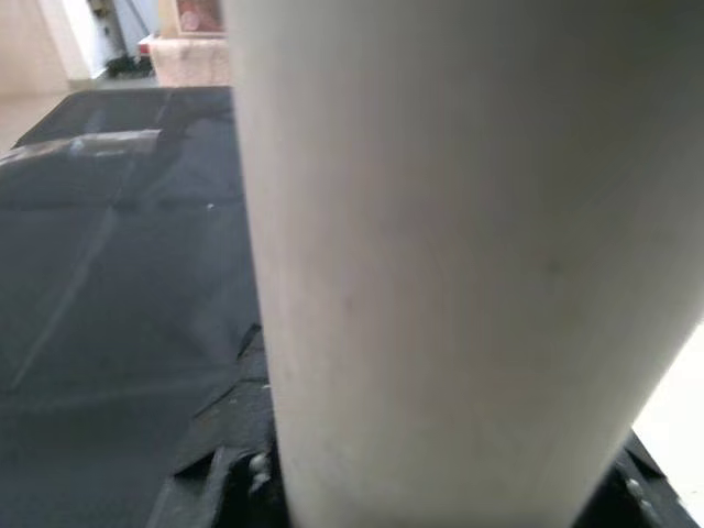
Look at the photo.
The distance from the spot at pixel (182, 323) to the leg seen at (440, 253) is 207 millimetres.
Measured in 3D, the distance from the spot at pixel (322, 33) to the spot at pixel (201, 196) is 297 millimetres.
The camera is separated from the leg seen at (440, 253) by 42 millimetres.
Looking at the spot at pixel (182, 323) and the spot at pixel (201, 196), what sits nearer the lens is the spot at pixel (182, 323).
